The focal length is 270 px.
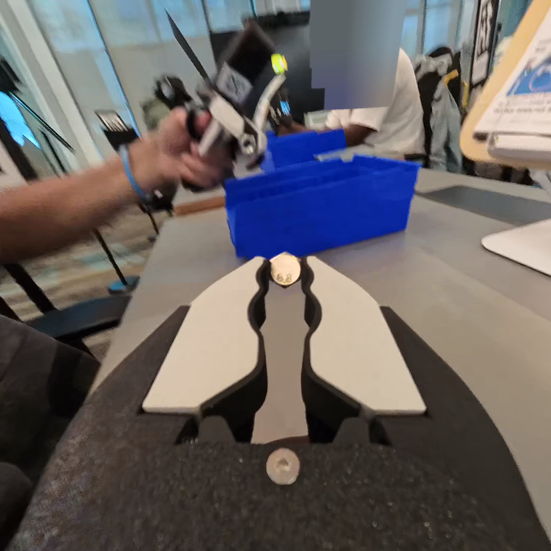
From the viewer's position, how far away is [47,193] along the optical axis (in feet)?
1.297

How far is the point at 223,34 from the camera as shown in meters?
3.177

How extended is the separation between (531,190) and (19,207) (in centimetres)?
86.1

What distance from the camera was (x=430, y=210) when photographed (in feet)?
1.640

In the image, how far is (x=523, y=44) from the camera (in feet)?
0.954

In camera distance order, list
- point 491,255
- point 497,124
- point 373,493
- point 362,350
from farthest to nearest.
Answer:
point 491,255, point 497,124, point 362,350, point 373,493

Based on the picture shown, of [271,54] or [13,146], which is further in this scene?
[13,146]

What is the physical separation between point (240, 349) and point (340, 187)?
0.343 m

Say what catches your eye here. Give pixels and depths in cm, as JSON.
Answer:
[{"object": "silver steel bolt", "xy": [285, 270], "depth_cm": 13.6}]

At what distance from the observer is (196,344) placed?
0.262 feet

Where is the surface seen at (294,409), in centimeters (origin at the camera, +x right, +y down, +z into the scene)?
(1.5, 10.4, 20.4)

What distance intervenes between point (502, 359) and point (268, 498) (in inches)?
9.71

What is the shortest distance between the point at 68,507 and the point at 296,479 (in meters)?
0.040

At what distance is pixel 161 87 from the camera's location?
210.8cm

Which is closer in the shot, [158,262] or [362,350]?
[362,350]

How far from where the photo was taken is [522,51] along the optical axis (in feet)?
0.953

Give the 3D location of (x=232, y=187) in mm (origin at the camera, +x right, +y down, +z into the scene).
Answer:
(-84, -174, 546)

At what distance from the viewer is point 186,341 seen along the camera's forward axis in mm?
81
